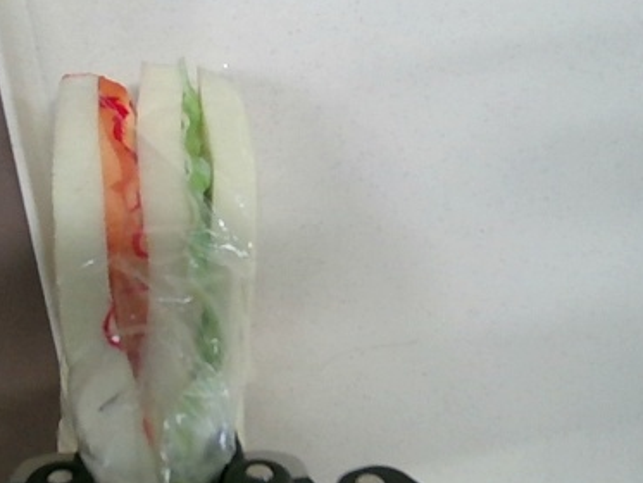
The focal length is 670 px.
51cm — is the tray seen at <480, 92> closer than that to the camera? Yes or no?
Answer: Yes.
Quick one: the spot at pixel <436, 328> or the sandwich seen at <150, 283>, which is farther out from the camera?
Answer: spot at pixel <436, 328>
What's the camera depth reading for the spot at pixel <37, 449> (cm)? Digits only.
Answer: 22.6
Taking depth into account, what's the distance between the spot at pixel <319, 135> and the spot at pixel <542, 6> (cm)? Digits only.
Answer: 8.1
